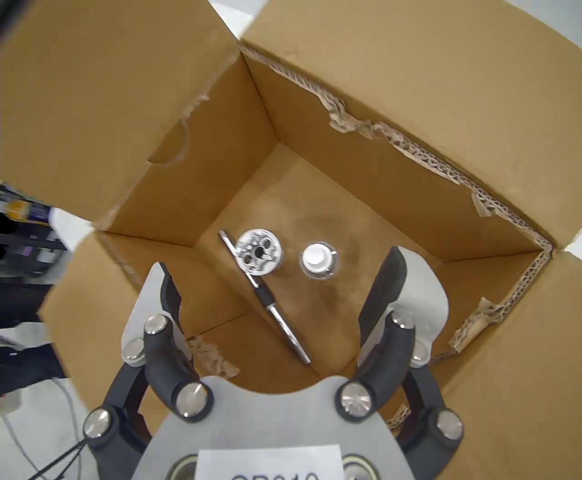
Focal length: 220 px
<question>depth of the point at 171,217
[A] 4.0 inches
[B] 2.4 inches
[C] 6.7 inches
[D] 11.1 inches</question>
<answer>[D]</answer>
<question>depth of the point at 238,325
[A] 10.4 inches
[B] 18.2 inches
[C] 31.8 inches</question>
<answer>[A]</answer>
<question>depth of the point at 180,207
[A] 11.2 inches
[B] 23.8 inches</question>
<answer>[A]</answer>
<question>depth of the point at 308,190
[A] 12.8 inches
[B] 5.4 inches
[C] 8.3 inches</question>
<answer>[A]</answer>
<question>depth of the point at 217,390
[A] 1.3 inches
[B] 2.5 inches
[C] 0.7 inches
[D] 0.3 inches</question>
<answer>[B]</answer>
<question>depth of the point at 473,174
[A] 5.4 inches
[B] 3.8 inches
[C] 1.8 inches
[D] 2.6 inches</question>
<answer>[A]</answer>
